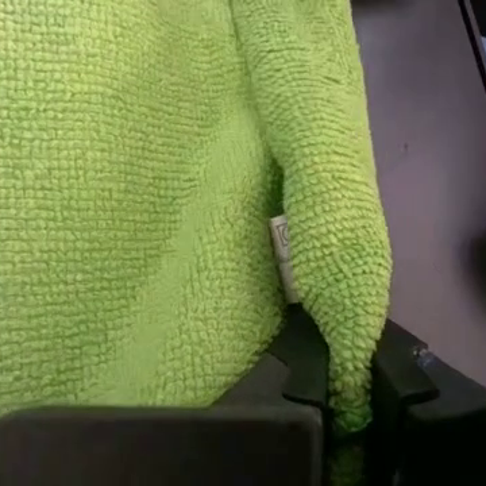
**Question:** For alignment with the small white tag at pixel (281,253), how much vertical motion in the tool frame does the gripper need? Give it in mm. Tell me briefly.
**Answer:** Looks like 21 millimeters up.

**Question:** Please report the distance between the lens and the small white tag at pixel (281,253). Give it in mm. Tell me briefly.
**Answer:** Its depth is about 98 millimeters.

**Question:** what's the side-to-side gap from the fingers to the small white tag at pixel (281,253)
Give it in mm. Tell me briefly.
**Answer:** Maybe 12 millimeters left.

